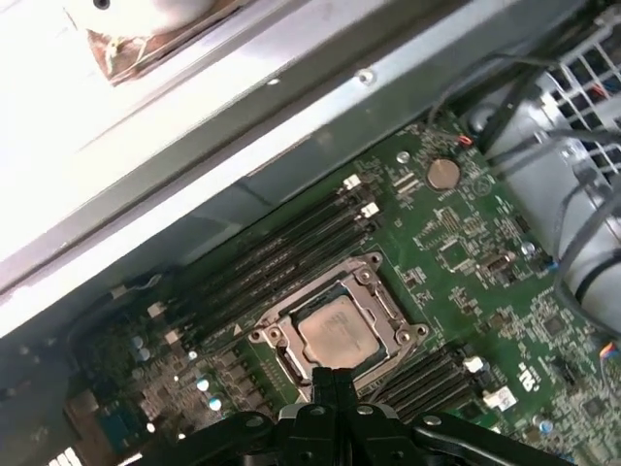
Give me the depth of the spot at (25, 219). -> 286 mm.
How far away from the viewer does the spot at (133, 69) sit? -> 279 mm.
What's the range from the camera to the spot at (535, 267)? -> 248 mm.
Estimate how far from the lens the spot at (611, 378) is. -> 247 mm.
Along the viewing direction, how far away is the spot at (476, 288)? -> 251 mm.
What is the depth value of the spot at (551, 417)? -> 248 mm.
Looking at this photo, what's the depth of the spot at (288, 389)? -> 254 mm.
